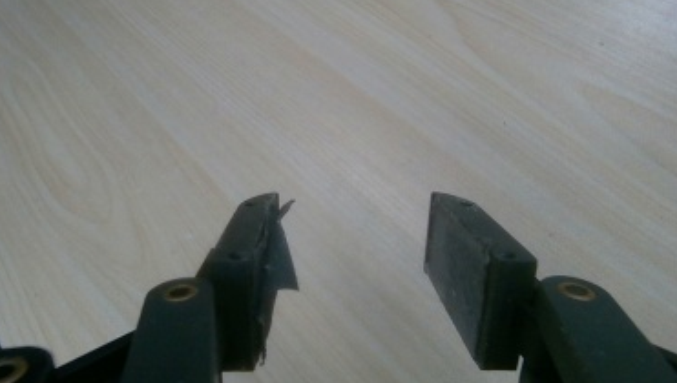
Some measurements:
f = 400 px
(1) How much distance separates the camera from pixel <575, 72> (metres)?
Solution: Depth: 0.192 metres.
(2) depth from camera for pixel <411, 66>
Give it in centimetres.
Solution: 20.3 centimetres or so.
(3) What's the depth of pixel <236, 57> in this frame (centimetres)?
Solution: Roughly 21.9 centimetres.
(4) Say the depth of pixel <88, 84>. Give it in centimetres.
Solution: 22.3 centimetres, roughly.
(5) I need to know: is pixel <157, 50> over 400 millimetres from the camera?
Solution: No
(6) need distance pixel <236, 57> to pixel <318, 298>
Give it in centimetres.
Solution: My estimate is 14.0 centimetres.
